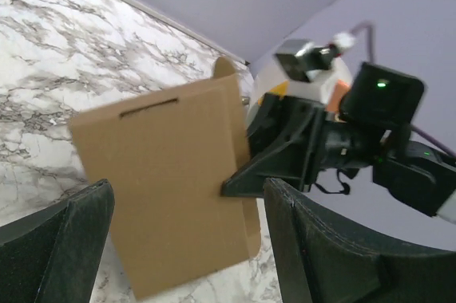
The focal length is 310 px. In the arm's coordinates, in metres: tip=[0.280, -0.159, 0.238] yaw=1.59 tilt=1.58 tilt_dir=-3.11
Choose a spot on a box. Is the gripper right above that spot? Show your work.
Box: at (165, 147)
Going straight down, the gripper lands at: (10, 288)
Error right in the image ≈ 0.042 m
Error up in the image ≈ 0.095 m
Image right, in the arm's axes = (cos(yaw), sin(yaw)) = (cos(1.59), sin(1.59)) = (-0.019, 1.000)
Image up, in the arm's axes = (-sin(yaw), cos(yaw)) = (-1.000, -0.019)
Move = error right × image right + error up × image up = 0.042 × (-0.019, 1.000) + 0.095 × (-1.000, -0.019) = (-0.096, 0.040) m
Goal = tip + move = (0.280, -0.159) + (-0.096, 0.040) = (0.184, -0.119) m
Distance to move = √((-0.096)² + 0.040²) = 0.104 m
Lined up (within 0.02 m)? 0.104 ≥ 0.02, so no
